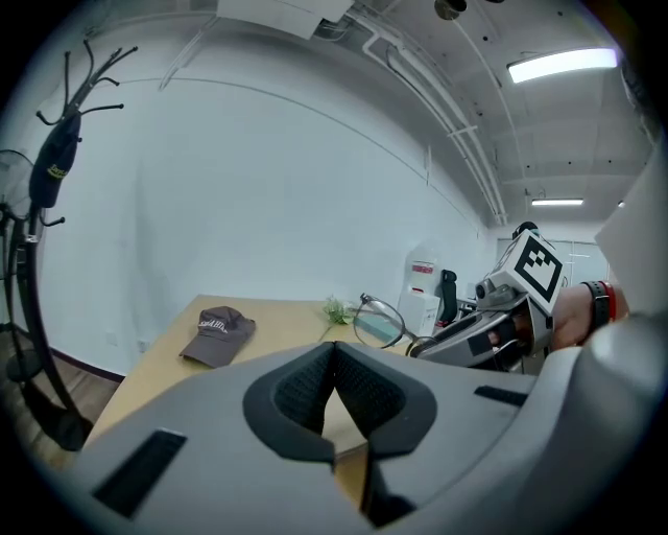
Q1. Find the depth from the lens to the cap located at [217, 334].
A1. approximately 0.344 meters

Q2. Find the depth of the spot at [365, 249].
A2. approximately 1.375 meters

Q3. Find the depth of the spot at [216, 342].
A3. approximately 0.331 meters

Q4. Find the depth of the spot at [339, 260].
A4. approximately 1.252 meters

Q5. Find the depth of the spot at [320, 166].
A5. approximately 1.116 meters

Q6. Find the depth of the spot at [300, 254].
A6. approximately 1.086 meters

